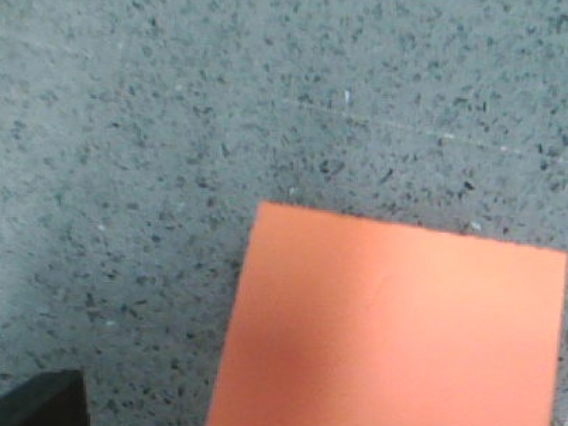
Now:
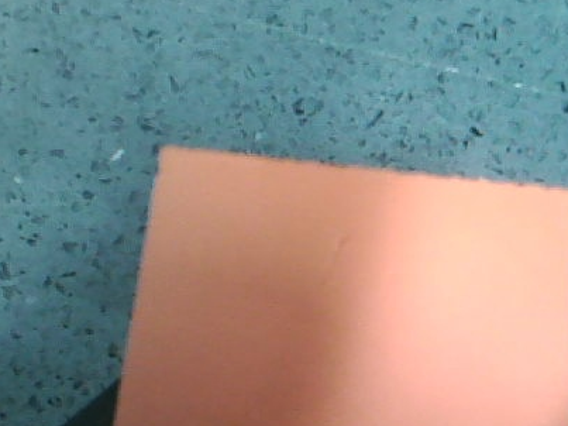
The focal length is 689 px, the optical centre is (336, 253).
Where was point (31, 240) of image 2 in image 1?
[111, 275]
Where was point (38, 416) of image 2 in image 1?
[115, 416]
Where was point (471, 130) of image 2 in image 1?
[465, 184]
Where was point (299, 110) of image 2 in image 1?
[325, 170]
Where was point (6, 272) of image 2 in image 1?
[91, 301]
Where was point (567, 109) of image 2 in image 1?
[544, 167]
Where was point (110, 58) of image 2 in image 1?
[175, 130]
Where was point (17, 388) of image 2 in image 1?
[99, 394]
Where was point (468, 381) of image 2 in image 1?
[440, 372]
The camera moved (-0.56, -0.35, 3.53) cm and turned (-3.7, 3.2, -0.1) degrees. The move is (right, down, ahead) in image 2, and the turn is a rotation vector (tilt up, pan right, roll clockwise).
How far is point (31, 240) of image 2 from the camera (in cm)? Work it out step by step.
In image 1: (111, 275)
Lens distortion: small
Without the rotation = (111, 275) rotated by (3.7, -3.2, 0.1) degrees = (68, 230)
Parallax in x = 68 - 31 = 37 px
Pixels from centre = 68 - 336 = -268 px
Depth = (focal length · move right - pixels from centre · move ahead) / parallax = (689 · (-0.56) - (-268) · 3.53) / 37 = (-385.84 - (-946.04)) / 37 = 560.2 / 37 = 15.1 cm
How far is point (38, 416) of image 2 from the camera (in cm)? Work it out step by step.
In image 1: (115, 416)
Lens distortion: small
Without the rotation = (115, 416) rotated by (3.7, -3.2, 0.1) degrees = (75, 372)
Parallax in y = 372 - 416 = -44 px
Pixels from centre = 372 - 253 = 119 px
Depth = (focal length · move down - pixels from centre · move ahead) / parallax = (689 · (-0.35) - 119 · 3.53) / (-44) = (-241.15 - 420.07) / (-44) = -661.22 / (-44) = 15.0 cm
